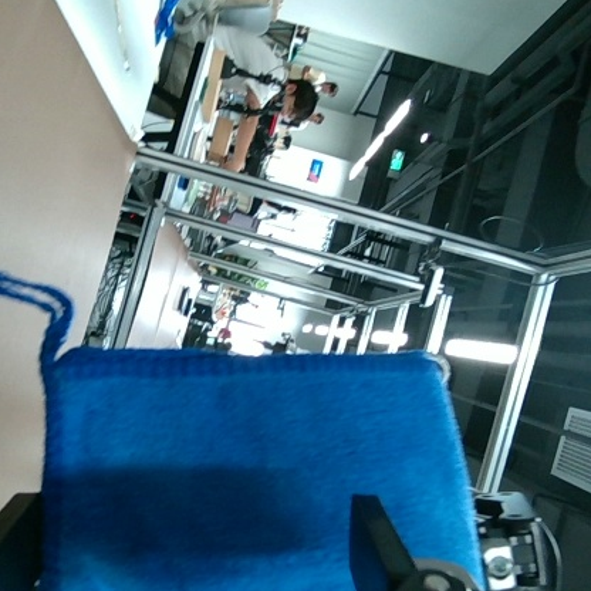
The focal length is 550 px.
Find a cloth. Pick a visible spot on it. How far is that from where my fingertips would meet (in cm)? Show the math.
Where the fingertips would meet: pixel (197, 529), depth ≈ 16.4 cm
Cloth: pixel (203, 472), depth ≈ 15.2 cm
Ahead = object depth - fingertip depth = 15.2 - 16.4 = -1.2 cm
Right of the fingertips ≈ 0.3 cm
Down from the fingertips ≈ -2.1 cm
Distance = sqrt(ahead^2 + right^2 + down^2) = sqrt((-1.2)^2 + 0.3^2 + (-2.1)^2) = 2.4 cm
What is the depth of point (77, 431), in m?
0.150
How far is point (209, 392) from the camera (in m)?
0.157
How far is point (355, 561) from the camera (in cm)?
14.3
